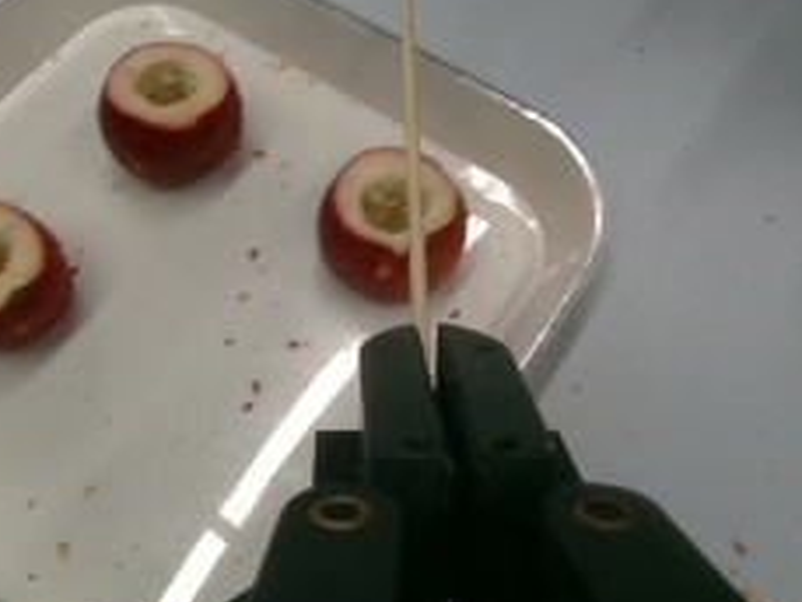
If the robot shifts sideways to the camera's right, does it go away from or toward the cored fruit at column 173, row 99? away from
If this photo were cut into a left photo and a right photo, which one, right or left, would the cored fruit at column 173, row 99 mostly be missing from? right
